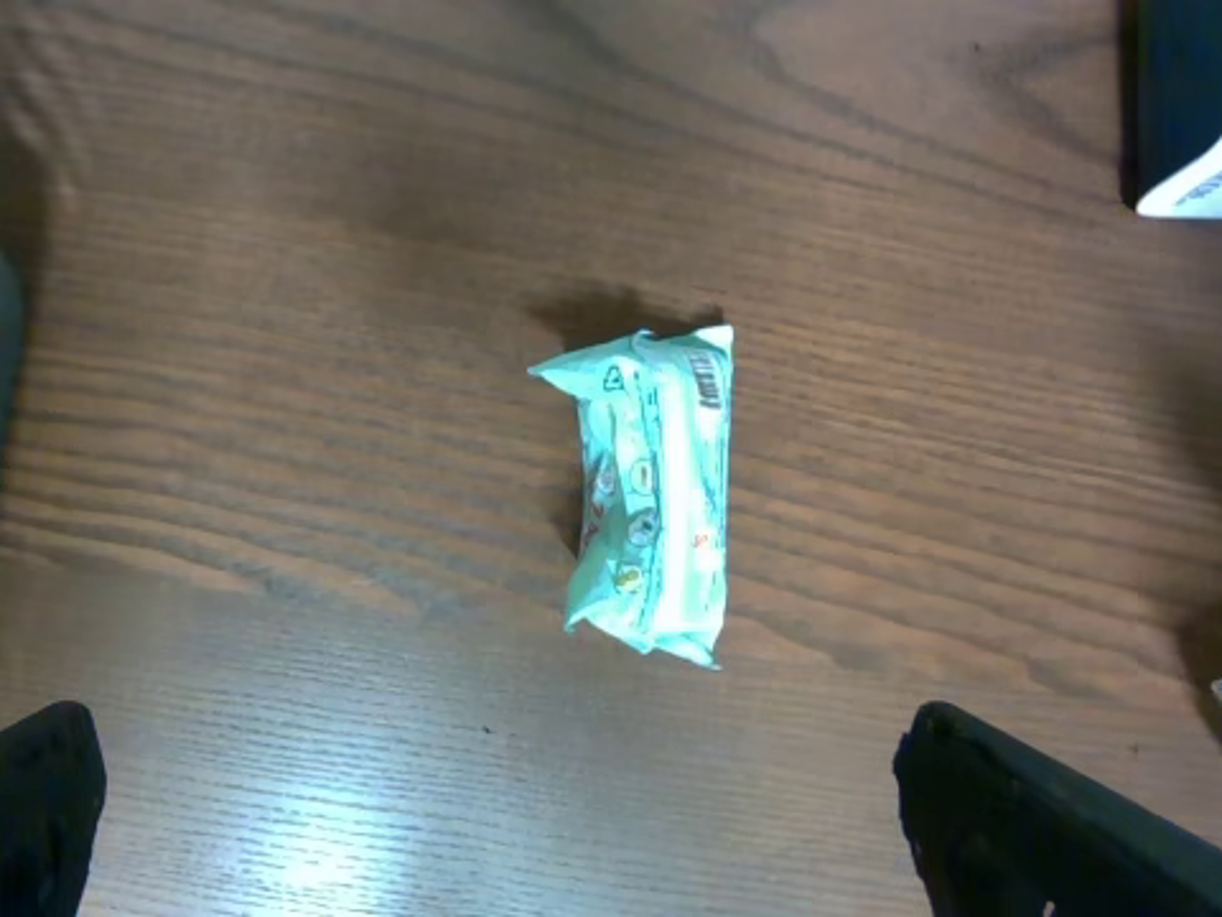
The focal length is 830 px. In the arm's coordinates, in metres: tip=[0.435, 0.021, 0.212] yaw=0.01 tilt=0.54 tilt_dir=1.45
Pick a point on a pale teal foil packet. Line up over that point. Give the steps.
Pale teal foil packet: at (647, 383)
Where the gripper would land: (443, 596)
Error right in the picture ≈ 0.069 m
Error up in the picture ≈ 0.076 m
Picture right, in the arm's axes = (cos(yaw), sin(yaw)) = (cos(0.01), sin(0.01)) = (1.000, 0.010)
Picture up, in the arm's axes = (-sin(yaw), cos(yaw)) = (-0.010, 1.000)
Move = error right × picture right + error up × picture up = 0.069 × (1.000, 0.010) + 0.076 × (-0.010, 1.000) = (0.068, 0.077) m
New position = tip + move = (0.435, 0.021) + (0.068, 0.077) = (0.503, 0.098) m
Distance to move = √(0.068² + 0.077²) = 0.103 m
Lined up before moving (within 0.02 m)? 0.103 ≥ 0.02, so no
